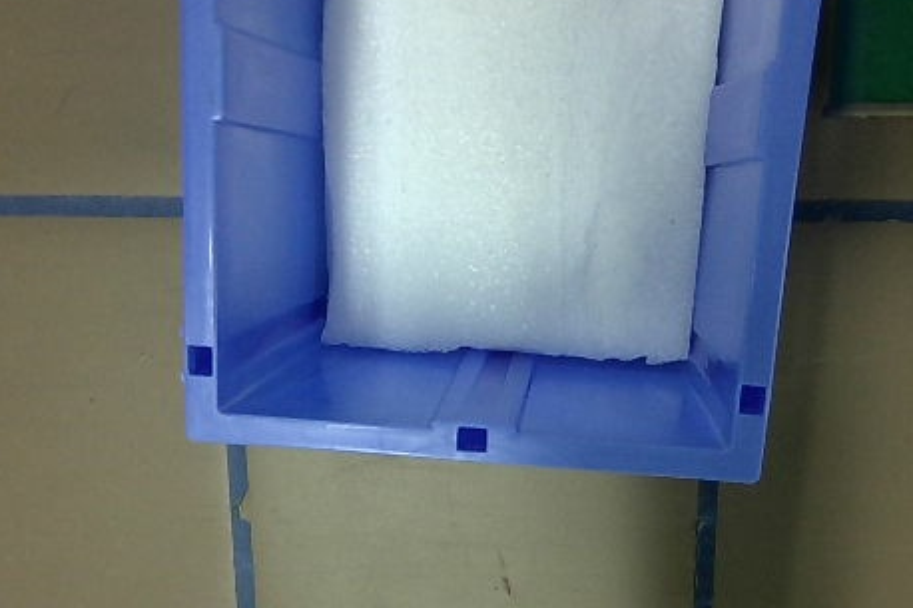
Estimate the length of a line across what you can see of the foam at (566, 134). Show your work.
Physical size ≈ 15.9 cm
Edge pixels: (325, 134), (702, 134)
Size in the image = 702 - 325 = 377 px
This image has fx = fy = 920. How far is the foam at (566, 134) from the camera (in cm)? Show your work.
Distance from the camera = focal length × physical size / size in the image = 920 × 15.9 / 377 = 38.8 cm
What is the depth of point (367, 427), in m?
0.32
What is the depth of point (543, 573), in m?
0.48
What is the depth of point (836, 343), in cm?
44.7
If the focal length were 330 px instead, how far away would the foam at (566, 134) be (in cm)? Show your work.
Distance from the camera = focal length × physical size / size in the image = 330 × 15.9 / 377 = 13.9 cm
